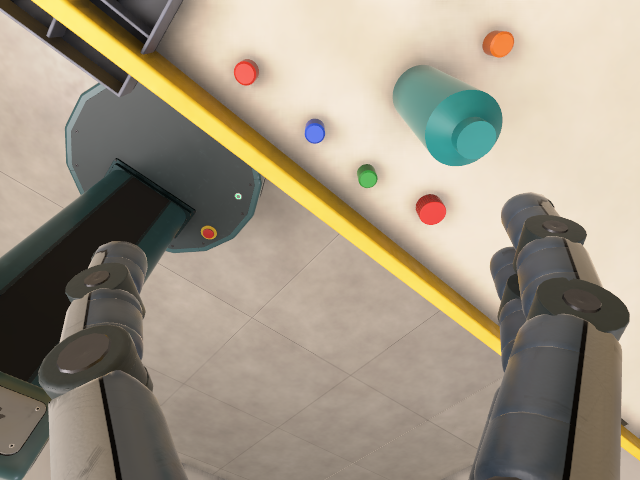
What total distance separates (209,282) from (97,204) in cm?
72.7

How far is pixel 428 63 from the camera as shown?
1.219ft

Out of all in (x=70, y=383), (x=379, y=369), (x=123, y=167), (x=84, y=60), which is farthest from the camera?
(x=379, y=369)

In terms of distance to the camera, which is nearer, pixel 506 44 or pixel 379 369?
pixel 506 44

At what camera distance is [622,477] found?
5.661 feet

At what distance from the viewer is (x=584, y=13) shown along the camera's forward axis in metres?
0.349

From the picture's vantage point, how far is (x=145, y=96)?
89.5 cm

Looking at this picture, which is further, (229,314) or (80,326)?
(229,314)

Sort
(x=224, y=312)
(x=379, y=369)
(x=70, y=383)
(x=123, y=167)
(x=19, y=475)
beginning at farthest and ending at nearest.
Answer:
(x=379, y=369)
(x=224, y=312)
(x=123, y=167)
(x=19, y=475)
(x=70, y=383)

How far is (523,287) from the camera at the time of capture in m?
0.082

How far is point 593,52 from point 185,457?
8.695ft

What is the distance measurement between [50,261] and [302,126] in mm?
565

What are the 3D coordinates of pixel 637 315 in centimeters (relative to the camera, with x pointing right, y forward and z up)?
(48.7, 55.8, -11.6)

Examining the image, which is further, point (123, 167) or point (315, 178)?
point (123, 167)

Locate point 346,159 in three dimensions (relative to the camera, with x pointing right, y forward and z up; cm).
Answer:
(3.1, 42.5, 9.4)

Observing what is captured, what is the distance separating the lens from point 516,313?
0.095 metres

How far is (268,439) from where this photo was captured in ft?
7.001

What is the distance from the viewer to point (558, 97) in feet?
1.278

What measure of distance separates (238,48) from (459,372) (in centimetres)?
186.1

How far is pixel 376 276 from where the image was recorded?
1499 millimetres

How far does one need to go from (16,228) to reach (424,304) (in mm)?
1642

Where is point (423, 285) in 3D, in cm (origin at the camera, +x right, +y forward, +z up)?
(13.2, 46.5, -5.8)

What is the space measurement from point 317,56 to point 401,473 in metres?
2.658
